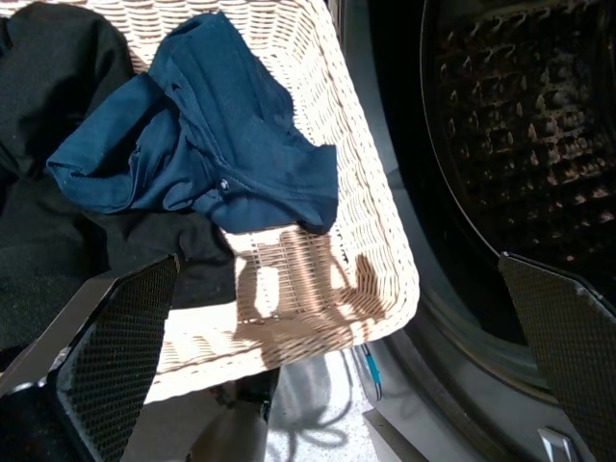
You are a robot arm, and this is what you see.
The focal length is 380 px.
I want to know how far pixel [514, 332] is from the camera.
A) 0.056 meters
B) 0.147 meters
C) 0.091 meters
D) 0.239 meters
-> D
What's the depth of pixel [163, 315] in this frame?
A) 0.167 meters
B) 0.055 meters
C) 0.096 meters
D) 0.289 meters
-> C
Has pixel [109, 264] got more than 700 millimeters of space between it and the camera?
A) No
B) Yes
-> A
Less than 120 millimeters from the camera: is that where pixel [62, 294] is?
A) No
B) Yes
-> A
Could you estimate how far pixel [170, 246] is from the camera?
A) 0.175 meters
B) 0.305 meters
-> B
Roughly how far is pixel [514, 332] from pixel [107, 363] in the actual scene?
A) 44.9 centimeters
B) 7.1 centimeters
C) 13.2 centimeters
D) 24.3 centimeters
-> D
